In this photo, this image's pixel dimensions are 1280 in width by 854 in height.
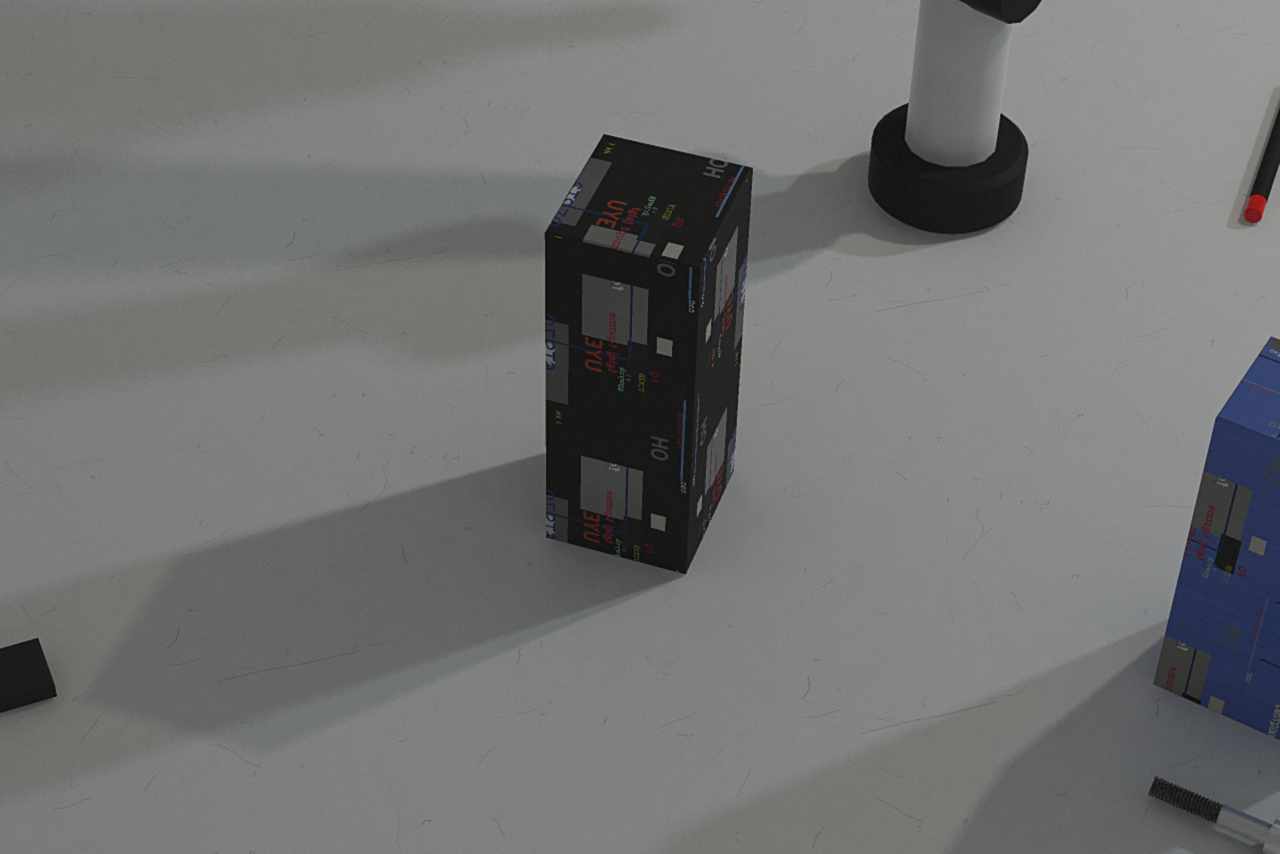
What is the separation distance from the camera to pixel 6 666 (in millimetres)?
1154

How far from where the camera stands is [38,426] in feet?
4.213

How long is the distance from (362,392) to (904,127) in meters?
0.336

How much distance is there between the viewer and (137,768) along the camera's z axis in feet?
3.705

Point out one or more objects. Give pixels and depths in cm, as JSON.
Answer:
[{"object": "box", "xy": [644, 349], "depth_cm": 113.4}]

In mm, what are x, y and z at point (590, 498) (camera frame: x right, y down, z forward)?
(-23, 33, 1207)

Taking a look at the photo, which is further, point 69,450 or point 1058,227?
point 1058,227

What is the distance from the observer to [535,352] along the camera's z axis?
4.369 feet

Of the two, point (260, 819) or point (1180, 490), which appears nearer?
point (260, 819)

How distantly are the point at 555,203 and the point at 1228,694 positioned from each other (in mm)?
471

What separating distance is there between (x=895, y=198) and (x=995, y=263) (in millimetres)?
64

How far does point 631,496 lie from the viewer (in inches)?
47.12

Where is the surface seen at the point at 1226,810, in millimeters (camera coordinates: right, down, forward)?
(248, 162, 1109)

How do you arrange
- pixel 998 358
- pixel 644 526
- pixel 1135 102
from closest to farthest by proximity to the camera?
pixel 644 526, pixel 998 358, pixel 1135 102

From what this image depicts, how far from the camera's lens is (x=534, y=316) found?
1.352 m

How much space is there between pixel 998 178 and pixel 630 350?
334 millimetres

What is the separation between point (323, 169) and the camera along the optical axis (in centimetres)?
143.8

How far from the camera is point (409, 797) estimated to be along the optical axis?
44.13 inches
